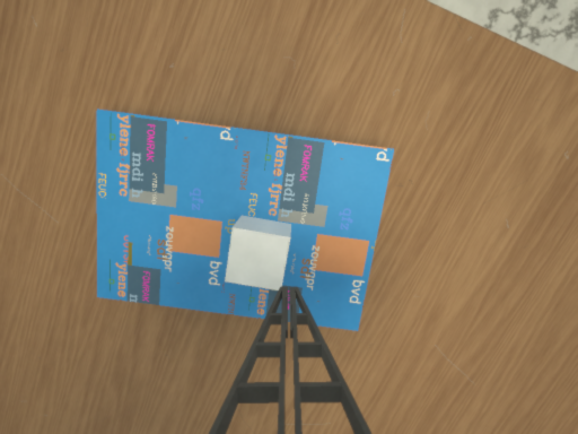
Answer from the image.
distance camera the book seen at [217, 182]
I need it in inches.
8.6 inches

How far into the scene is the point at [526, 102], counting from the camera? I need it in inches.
9.0 inches

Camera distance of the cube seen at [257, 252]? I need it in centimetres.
19.1 centimetres

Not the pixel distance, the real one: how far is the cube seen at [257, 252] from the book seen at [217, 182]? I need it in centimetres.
6.0 centimetres

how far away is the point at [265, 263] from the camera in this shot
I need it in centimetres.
19.2 centimetres

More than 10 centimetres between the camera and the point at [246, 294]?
yep

